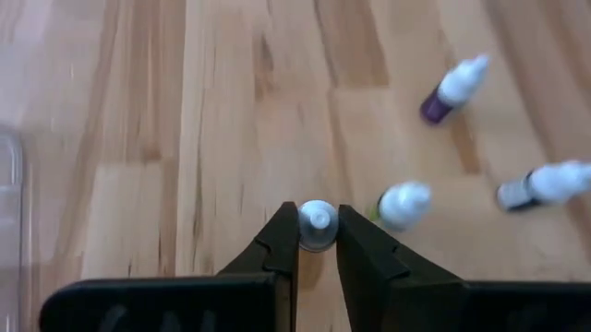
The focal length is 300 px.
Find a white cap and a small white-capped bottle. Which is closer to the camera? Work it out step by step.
White cap: at (464, 77), depth ~ 15.2 cm
Small white-capped bottle: at (319, 216), depth ~ 9.6 cm
Depths: 9.6 < 15.2
Closer to the camera: small white-capped bottle
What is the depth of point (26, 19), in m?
0.192
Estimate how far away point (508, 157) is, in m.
0.182
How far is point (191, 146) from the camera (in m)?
0.171
